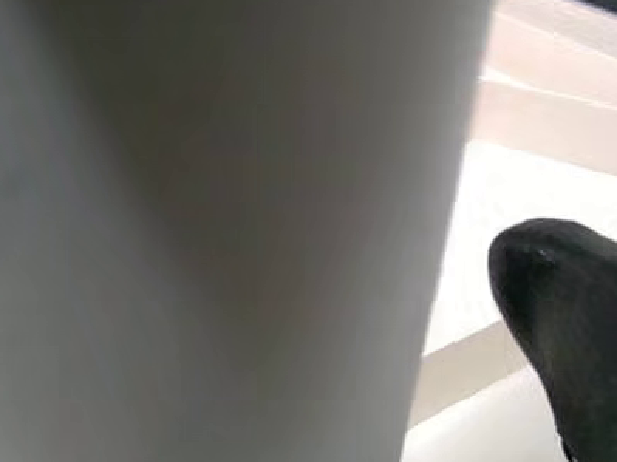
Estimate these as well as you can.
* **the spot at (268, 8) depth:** 60 mm.
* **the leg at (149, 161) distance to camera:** 59 mm.
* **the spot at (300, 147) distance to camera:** 75 mm.
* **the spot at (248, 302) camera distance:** 68 mm.
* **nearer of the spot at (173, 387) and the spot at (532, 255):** The spot at (173, 387).
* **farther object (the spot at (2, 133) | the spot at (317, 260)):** The spot at (317, 260).
